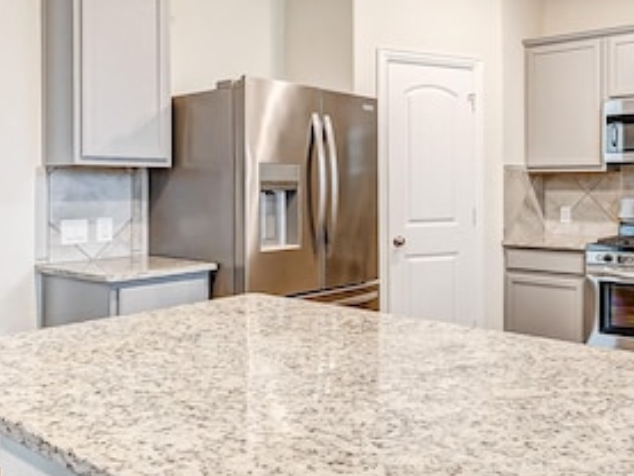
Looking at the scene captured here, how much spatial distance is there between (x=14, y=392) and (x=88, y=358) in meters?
0.19

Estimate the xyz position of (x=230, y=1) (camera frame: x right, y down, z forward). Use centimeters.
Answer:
(-49, -140, 405)

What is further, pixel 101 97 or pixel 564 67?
pixel 564 67

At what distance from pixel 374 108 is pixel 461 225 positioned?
974 mm

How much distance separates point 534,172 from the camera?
4.47m

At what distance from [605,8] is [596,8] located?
7cm

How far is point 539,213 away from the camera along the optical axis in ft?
14.8

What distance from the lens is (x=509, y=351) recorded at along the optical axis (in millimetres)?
1278

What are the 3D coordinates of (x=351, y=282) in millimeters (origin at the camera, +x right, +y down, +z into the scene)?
(198, 225, 3540)

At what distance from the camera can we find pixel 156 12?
11.0 feet

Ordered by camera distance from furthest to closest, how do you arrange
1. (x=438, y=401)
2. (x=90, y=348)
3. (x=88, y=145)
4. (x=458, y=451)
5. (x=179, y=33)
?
(x=179, y=33), (x=88, y=145), (x=90, y=348), (x=438, y=401), (x=458, y=451)

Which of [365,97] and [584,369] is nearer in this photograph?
[584,369]

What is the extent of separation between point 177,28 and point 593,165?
259 centimetres

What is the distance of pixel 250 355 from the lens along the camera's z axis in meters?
1.35

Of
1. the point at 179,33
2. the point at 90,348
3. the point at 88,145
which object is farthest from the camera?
the point at 179,33

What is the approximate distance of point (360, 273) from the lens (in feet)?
11.8

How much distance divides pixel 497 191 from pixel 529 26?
1.21 metres

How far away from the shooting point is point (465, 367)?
1.19 meters

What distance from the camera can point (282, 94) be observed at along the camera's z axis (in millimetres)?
3157

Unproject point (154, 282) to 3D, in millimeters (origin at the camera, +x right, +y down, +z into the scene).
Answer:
(-650, 177, 3032)

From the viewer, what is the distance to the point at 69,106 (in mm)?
3206

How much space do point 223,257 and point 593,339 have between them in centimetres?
211

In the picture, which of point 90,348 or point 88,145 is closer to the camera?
point 90,348
